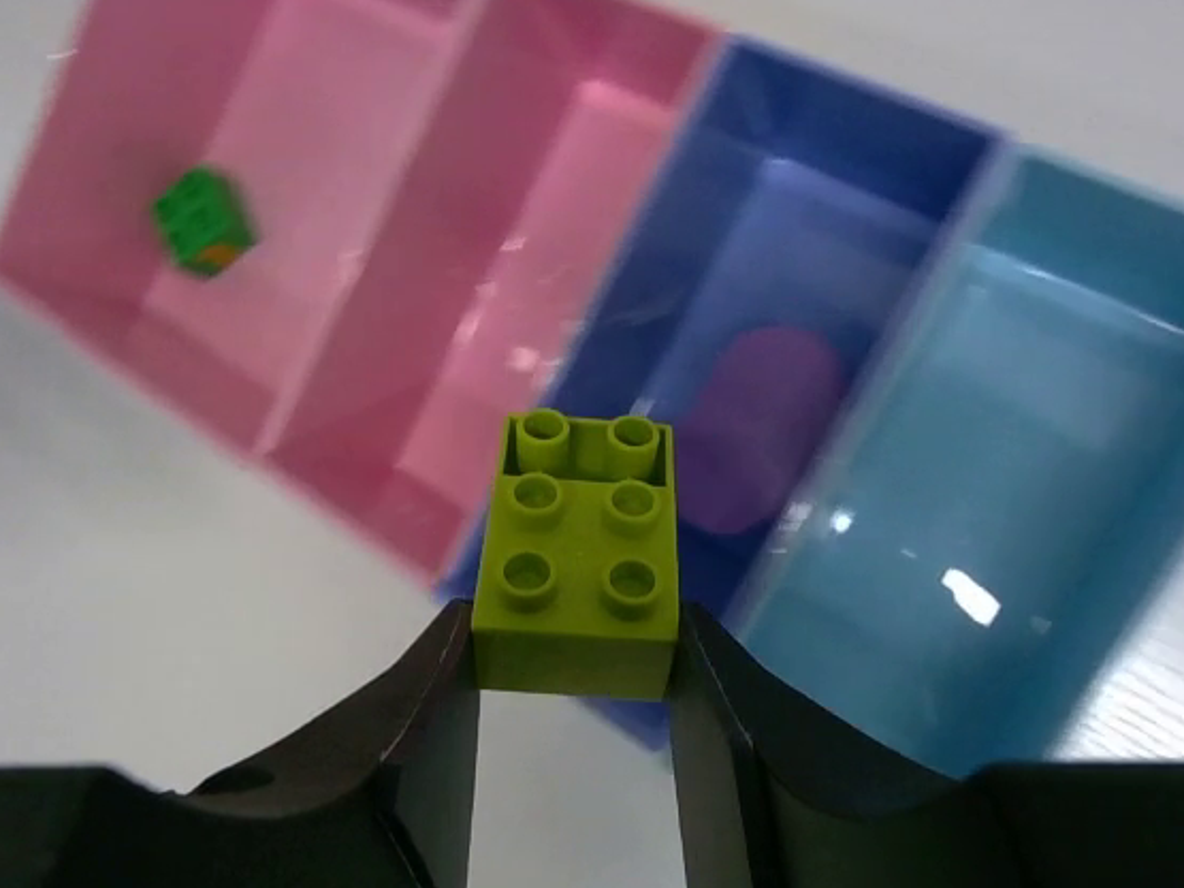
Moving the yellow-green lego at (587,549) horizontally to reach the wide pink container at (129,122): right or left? left
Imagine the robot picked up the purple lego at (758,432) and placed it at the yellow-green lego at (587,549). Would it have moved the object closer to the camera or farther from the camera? closer
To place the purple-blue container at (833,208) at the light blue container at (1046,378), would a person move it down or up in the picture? down
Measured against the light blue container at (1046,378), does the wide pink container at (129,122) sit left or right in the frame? left
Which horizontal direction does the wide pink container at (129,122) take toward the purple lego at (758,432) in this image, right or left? right
